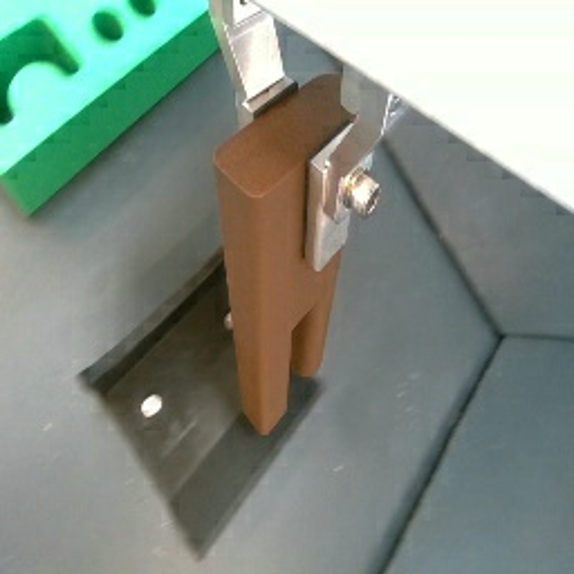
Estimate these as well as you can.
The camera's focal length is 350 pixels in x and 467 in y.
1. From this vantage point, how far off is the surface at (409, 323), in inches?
13.6
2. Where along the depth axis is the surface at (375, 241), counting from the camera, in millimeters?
353
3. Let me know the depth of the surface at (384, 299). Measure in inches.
13.5
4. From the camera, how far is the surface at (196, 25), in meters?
0.282
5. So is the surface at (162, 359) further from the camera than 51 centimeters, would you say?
No
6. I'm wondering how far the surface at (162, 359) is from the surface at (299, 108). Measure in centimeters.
17.7
